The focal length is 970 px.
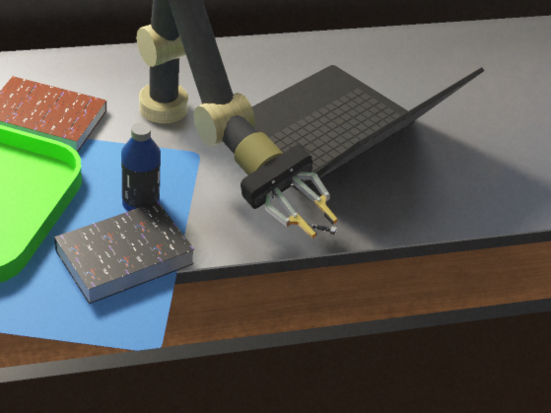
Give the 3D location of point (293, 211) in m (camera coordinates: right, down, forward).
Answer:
(0.026, 0.007, 1.451)

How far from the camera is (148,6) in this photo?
6.477ft

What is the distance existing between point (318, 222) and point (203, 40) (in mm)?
345

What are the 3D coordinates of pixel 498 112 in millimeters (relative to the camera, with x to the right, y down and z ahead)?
(418, -176, 1851)

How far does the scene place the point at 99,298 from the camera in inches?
55.61

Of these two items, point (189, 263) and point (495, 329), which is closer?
point (495, 329)

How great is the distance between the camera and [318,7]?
208.3 cm

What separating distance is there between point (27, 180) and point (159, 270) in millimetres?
303

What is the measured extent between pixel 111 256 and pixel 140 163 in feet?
0.503

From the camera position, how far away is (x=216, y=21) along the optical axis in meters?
2.041

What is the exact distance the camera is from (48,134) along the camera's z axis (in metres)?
1.644

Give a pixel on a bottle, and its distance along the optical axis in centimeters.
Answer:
(140,169), 148.7 centimeters

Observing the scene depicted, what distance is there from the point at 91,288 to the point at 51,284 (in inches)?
3.08

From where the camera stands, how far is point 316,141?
5.627ft

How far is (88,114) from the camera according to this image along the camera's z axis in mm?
1689

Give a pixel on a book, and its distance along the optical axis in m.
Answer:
(123, 251), 1.445 m

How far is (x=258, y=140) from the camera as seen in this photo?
1496 mm
